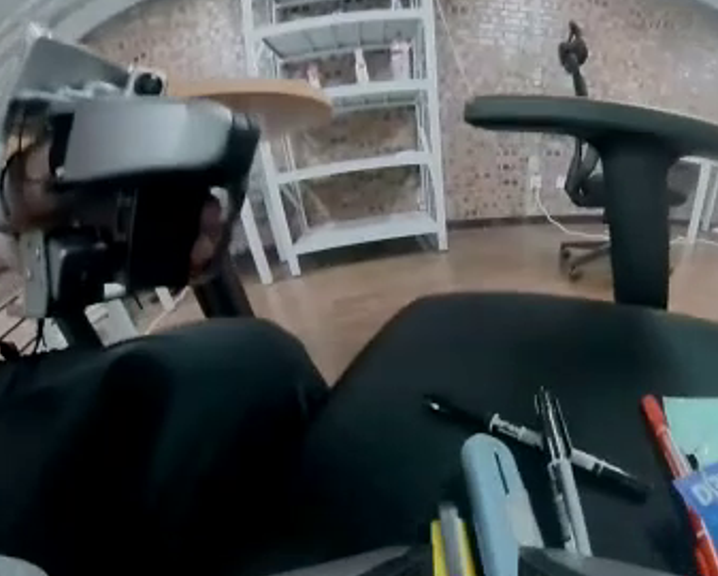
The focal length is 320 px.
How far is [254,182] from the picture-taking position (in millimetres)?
2305

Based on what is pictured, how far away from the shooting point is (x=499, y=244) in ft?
6.821

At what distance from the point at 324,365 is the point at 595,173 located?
1406 millimetres

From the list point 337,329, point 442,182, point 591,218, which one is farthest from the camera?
point 591,218

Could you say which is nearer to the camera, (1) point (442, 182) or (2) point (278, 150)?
(1) point (442, 182)

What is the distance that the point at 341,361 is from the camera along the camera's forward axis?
122.0cm

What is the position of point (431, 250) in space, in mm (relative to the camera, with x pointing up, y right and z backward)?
(257, 464, -2151)

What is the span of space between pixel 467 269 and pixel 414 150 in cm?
111.3

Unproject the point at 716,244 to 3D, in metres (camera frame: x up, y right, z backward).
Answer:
(0.644, 2.891, -1.695)

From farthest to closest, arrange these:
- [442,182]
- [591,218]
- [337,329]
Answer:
[591,218], [442,182], [337,329]

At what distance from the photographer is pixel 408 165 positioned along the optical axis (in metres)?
2.404

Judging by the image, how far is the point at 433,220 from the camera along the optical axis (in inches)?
86.55

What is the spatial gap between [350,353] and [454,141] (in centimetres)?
184.8

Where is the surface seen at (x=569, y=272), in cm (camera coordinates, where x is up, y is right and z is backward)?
(14.5, 110.9, -151.3)

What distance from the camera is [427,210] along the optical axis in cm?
243.0

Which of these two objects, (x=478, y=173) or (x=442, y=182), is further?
(x=478, y=173)

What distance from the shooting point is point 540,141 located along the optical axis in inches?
88.11

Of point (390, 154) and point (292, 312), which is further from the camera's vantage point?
point (390, 154)

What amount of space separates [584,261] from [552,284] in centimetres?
26.6

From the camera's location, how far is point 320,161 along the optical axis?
245.1 centimetres

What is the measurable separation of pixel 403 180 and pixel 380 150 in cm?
27.0

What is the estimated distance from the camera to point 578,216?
2387mm

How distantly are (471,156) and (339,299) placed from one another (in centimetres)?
152.2
